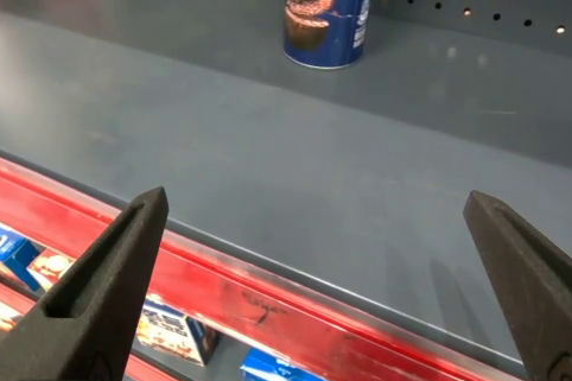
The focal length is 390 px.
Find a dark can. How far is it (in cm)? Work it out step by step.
Position in the image: (325, 23)
Opposite edges: (285, 34), (364, 34)
Apparent span = 364 - 285 = 79 px
Physical span ~ 8.9 cm
Distance = focal length * physical span / apparent span = 390 * 8.9 / 79 = 43.9 cm
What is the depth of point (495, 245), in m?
0.13
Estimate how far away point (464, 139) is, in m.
0.35
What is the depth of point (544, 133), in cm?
36.2
